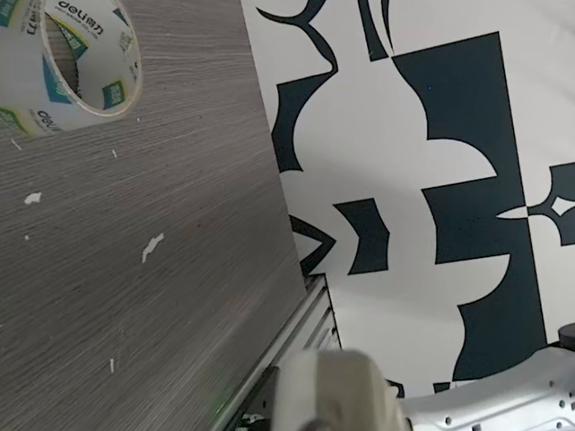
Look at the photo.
the point at (71,165) distance to camera (millimeters) = 377
Distance (the point at (143,380), the point at (292,386)) (millimeters) = 356
deeper object, the point at (143,380) vs the point at (36,151) = point at (143,380)
the point at (468,227) camera distance (millimeters) = 704
